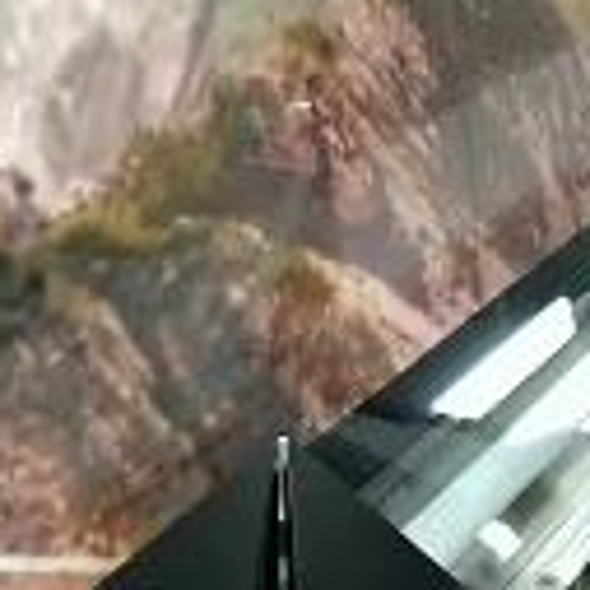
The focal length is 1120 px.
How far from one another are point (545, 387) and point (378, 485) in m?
0.151

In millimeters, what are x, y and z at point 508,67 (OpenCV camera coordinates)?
(120, -128, 632)

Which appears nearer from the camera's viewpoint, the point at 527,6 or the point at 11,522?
the point at 11,522

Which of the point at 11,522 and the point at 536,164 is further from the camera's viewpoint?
the point at 536,164

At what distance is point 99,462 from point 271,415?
3.87 inches

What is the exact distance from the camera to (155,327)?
1.502 feet

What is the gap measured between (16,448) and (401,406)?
0.870 ft

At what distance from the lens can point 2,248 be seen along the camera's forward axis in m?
0.402

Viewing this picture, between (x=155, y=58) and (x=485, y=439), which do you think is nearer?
(x=155, y=58)

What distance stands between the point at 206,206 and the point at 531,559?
13.92 inches

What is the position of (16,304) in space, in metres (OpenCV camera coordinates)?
(-0.102, 0.003, 0.408)

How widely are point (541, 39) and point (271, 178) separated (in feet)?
0.788

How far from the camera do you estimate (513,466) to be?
2.225ft

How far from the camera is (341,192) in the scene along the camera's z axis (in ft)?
1.756

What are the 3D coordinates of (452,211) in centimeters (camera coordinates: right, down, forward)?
(8.5, -4.5, 60.1)

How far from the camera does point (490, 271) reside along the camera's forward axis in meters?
0.632

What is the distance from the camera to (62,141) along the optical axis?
0.417m

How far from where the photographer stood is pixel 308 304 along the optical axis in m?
0.525

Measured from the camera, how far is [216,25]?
46.8 cm

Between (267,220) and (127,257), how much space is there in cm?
8.1

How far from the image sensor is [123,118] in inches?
17.17
